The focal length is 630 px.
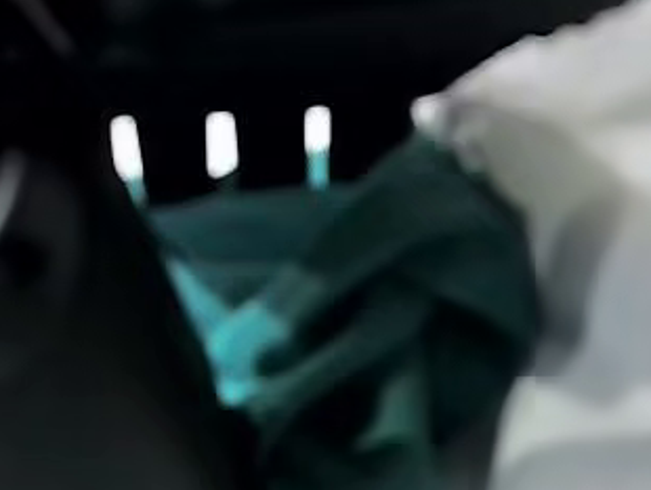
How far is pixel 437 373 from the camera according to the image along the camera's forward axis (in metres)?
0.109

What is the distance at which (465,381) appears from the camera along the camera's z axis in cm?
10.9

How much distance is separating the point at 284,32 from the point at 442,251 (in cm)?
5.9

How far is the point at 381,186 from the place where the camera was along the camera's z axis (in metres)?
0.113

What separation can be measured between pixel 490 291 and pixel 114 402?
0.235ft

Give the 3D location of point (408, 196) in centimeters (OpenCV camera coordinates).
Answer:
(1.4, -0.9, 11.3)

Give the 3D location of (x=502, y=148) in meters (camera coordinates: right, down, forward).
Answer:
(0.037, -0.021, 0.137)

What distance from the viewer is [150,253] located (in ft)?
0.207

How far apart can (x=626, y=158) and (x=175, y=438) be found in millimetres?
102

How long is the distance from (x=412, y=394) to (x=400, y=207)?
32 millimetres

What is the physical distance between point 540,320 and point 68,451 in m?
0.081

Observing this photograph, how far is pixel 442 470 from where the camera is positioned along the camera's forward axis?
0.103 metres

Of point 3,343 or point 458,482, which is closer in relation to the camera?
point 3,343

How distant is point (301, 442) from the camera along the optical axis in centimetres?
9.8

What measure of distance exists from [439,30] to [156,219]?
2.36 inches

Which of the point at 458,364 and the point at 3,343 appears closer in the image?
the point at 3,343

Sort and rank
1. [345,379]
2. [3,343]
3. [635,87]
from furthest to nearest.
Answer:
[635,87]
[345,379]
[3,343]

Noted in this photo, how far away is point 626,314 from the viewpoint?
0.113 meters

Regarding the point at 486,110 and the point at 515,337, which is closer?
the point at 515,337

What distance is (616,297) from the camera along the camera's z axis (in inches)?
4.50

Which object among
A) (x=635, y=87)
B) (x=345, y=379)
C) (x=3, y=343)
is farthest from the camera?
(x=635, y=87)

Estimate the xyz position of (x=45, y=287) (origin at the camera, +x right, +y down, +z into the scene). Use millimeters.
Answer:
(-24, 4, 52)

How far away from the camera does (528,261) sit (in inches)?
4.56
